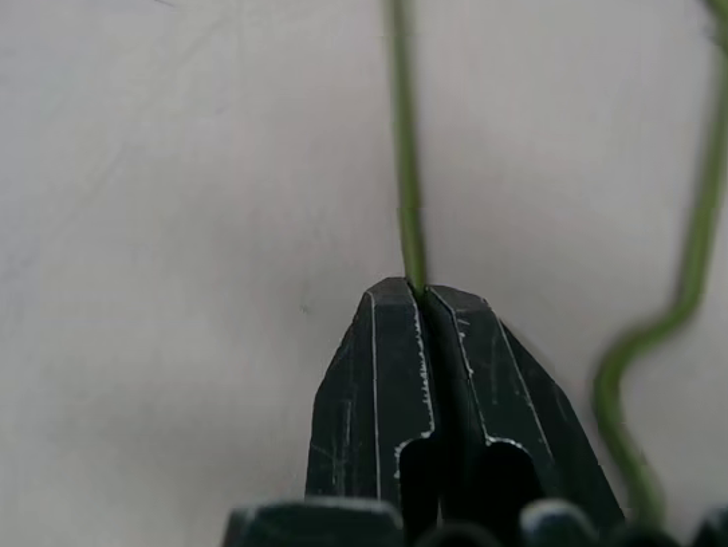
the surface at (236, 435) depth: 0.10 m
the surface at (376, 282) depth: 0.10 m
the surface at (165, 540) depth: 0.09 m
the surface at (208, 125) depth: 0.11 m
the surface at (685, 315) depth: 0.09 m
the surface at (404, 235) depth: 0.10 m
